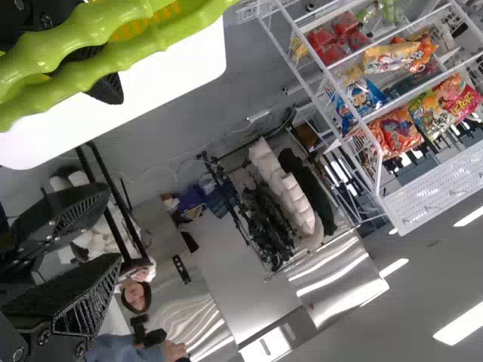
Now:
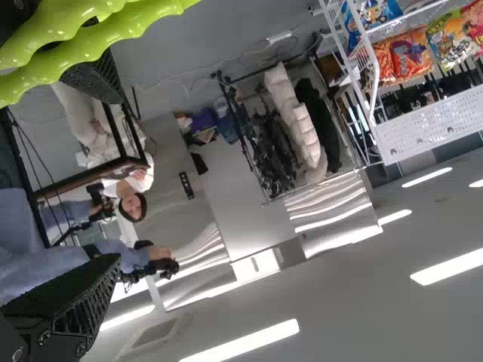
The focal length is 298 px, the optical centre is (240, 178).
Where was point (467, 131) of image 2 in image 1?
[467, 193]
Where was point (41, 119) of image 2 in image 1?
hidden
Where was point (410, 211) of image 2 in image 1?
[407, 259]
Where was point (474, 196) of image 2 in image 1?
[462, 237]
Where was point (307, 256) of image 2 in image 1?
[319, 328]
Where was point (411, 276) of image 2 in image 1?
[435, 335]
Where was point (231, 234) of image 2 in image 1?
[231, 310]
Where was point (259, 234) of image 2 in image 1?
[262, 307]
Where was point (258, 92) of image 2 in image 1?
[244, 167]
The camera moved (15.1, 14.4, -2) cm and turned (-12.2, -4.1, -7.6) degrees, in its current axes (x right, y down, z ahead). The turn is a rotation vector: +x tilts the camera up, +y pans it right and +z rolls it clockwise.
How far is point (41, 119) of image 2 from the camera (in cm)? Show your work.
Same point in image 1: hidden, so can't triangulate
Depth ≈ 274.2 cm
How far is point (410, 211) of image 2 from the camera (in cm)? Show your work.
Same point in image 1: (407, 259)
Lens distortion: small
Corrected for the turn = (407, 259) rotated by (12.2, 4.1, 7.6) degrees = (420, 218)
Shift in x = 420 - 410 = 10 px
Pixels from centre = 420 - 240 = 180 px
Depth = (focal length · move right - pixels from centre · move ahead) / shift = (298 · 15.1 - 180 · (-2)) / 10 = (4499.8 - (-360)) / 10 = 4859.8 / 10 = 486.0 cm
